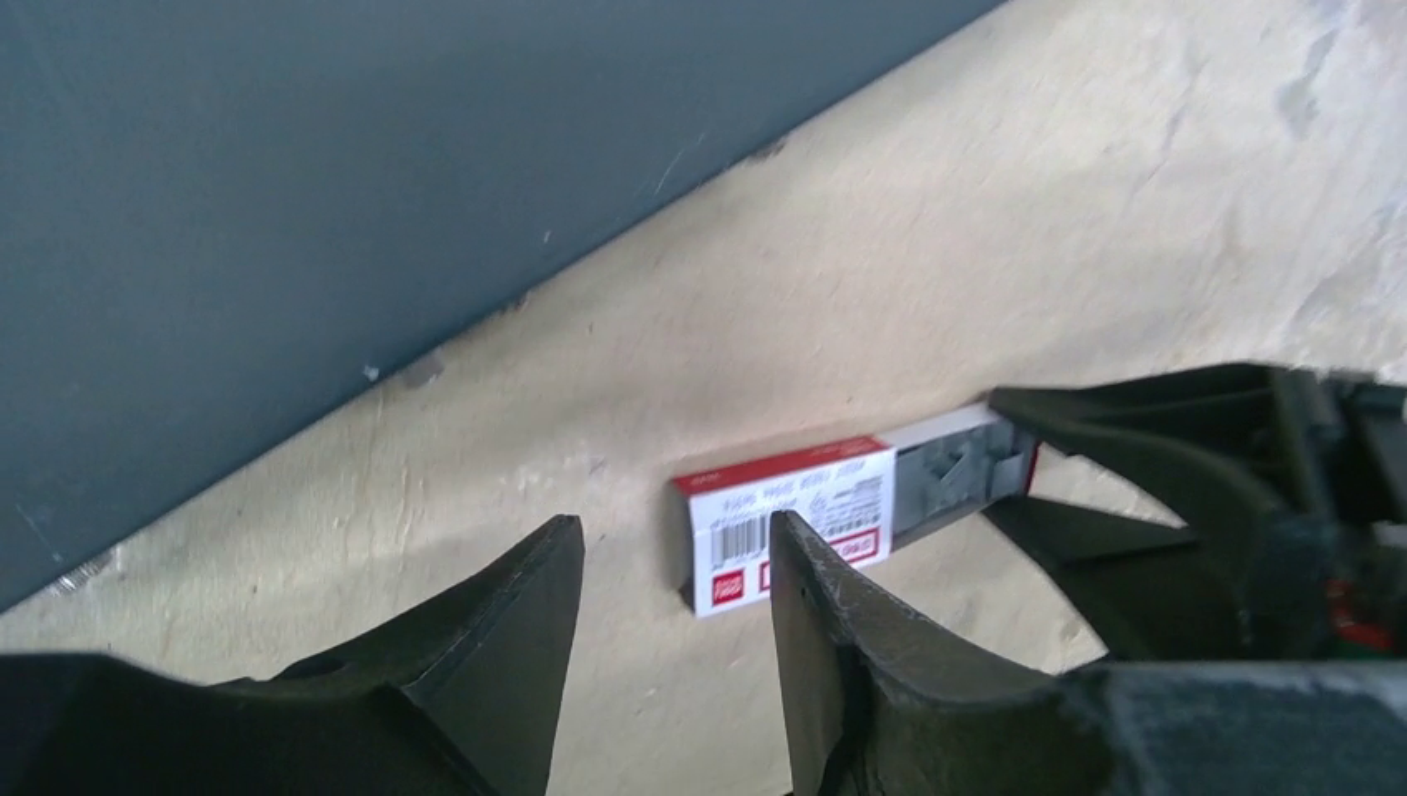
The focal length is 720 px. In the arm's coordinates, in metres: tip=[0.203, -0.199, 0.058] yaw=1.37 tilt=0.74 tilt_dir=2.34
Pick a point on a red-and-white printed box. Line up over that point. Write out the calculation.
Red-and-white printed box: at (828, 481)
Going straight down, the gripper lands at: (600, 460)
Error right in the image ≈ 0.064 m
Error up in the image ≈ -0.012 m
Image right, in the arm's axes = (cos(yaw), sin(yaw)) = (cos(1.37), sin(1.37)) = (0.199, 0.980)
Image up, in the arm's axes = (-sin(yaw), cos(yaw)) = (-0.980, 0.199)
Move = error right × image right + error up × image up = 0.064 × (0.199, 0.980) + (-0.012) × (-0.980, 0.199) = (0.024, 0.060) m
Target = tip + move = (0.203, -0.199) + (0.024, 0.060) = (0.227, -0.139) m
Distance to move = √(0.024² + 0.060²) = 0.065 m
Lined up to begin with (within 0.02 m)? 0.065 ≥ 0.02, so no
